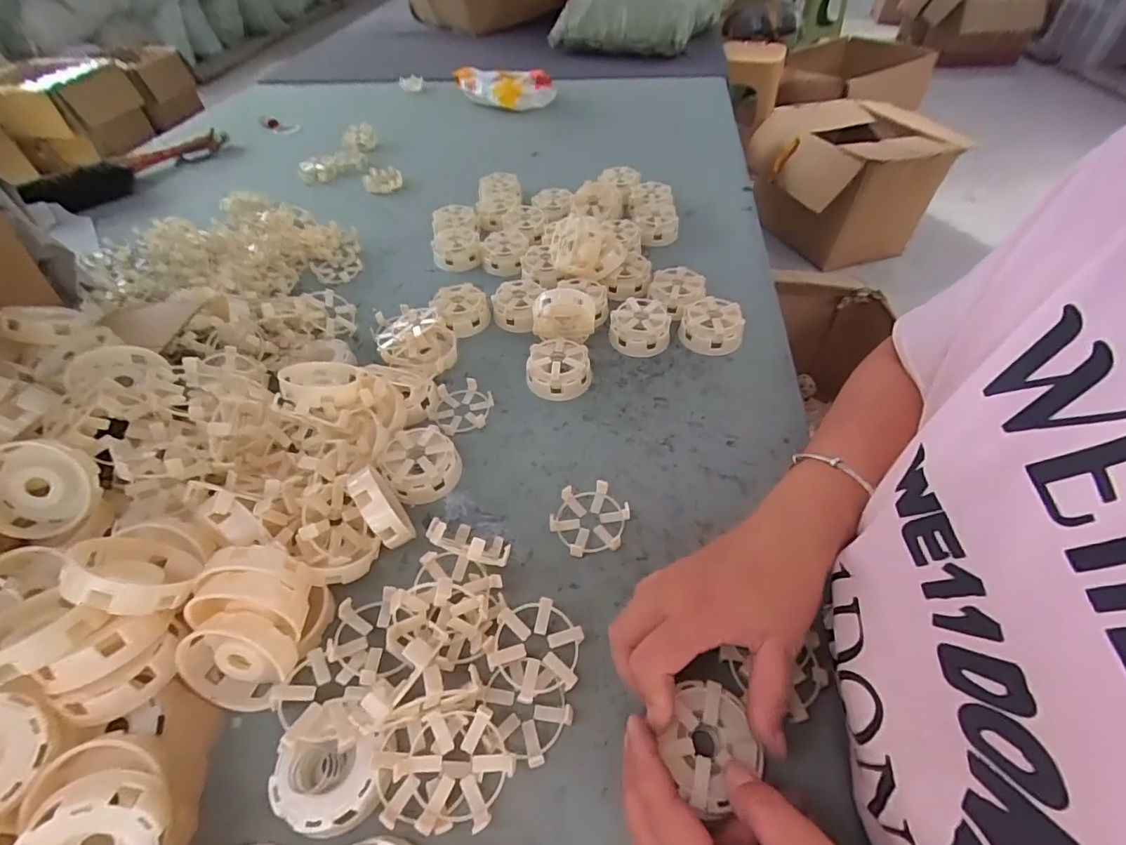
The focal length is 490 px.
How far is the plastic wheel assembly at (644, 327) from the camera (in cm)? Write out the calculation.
Endpoints: (608, 327), (671, 327)
True size ≈ 6.9 cm
Size in the image = 671 - 608 = 63 px
Depth = focal length * true size / size in the image = 490 * 6.9 / 63 = 53.7 cm
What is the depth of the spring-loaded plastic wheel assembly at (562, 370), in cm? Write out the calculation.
Endpoints: (525, 370), (592, 370)
True size ≈ 6.9 cm
Size in the image = 592 - 525 = 67 px
Depth = focal length * true size / size in the image = 490 * 6.9 / 67 = 50.5 cm
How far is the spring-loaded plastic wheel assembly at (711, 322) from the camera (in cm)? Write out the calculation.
Endpoints: (679, 325), (745, 325)
True size ≈ 7.3 cm
Size in the image = 745 - 679 = 66 px
Depth = focal length * true size / size in the image = 490 * 7.3 / 66 = 54.2 cm
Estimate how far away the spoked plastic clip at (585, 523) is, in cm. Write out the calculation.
Endpoints: (549, 518), (630, 518)
True size ≈ 6.7 cm
Size in the image = 630 - 549 = 81 px
Depth = focal length * true size / size in the image = 490 * 6.7 / 81 = 40.5 cm
